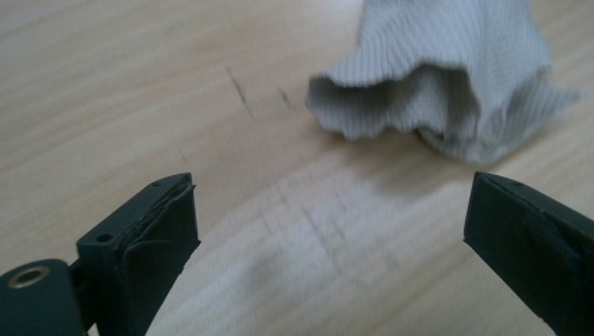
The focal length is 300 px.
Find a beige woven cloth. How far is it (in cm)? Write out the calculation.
Position in the image: (437, 77)
Edges: (310, 81), (544, 81)
Apparent span = 544 - 310 = 234 px
True span: about 12.1 cm
Distance = focal length * true span / apparent span = 300 * 12.1 / 234 = 15.5 cm
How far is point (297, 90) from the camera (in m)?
0.17
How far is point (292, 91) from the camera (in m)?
0.17
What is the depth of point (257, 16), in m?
0.20
